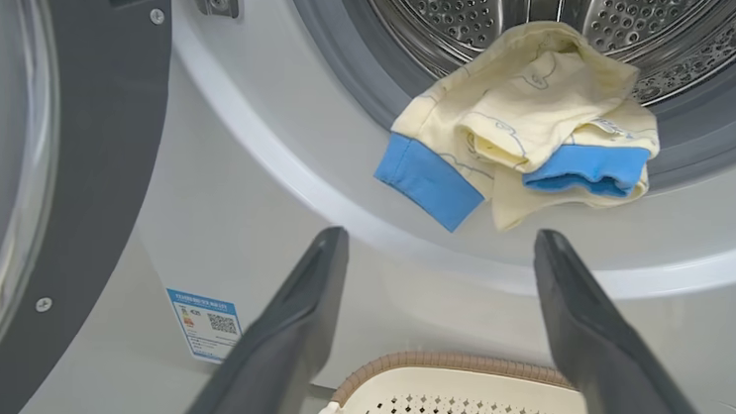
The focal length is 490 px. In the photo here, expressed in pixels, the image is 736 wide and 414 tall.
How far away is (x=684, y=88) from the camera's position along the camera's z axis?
0.290 m

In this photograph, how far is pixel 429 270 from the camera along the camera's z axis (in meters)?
0.346

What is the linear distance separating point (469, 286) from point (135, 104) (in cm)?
23.4

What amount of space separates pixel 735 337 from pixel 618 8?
387mm

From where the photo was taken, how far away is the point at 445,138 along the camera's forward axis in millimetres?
278

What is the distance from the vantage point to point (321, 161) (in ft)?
1.077

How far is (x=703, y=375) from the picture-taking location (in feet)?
1.139

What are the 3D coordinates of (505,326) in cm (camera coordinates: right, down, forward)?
(10.5, 9.1, 36.6)

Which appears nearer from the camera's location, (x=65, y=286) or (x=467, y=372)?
(x=65, y=286)

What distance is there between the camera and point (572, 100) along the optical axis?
0.288 meters

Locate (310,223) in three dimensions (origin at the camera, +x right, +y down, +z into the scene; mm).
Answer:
(-38, 11, 342)

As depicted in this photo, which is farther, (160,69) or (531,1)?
(531,1)

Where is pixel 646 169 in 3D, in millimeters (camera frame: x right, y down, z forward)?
(154, -20, 251)

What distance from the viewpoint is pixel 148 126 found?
0.857 feet

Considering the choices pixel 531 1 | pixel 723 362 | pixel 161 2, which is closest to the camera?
pixel 161 2

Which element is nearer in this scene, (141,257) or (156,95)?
(156,95)

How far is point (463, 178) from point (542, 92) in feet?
0.284

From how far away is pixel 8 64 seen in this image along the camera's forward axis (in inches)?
7.31

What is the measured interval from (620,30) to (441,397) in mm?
457

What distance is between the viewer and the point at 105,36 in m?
0.217

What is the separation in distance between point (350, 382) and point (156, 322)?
0.209 m

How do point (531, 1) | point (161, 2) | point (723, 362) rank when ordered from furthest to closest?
point (531, 1) → point (723, 362) → point (161, 2)

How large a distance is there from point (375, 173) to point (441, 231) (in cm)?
7.7
